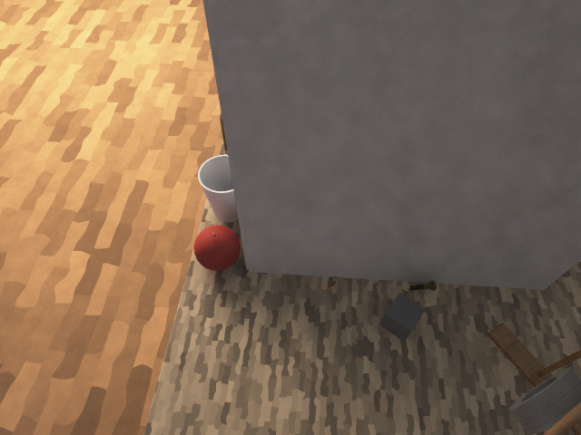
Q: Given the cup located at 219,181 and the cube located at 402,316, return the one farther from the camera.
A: The cup.
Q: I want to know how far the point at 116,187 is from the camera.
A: 161.4 cm.
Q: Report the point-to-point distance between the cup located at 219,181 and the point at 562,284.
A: 59.7 cm.
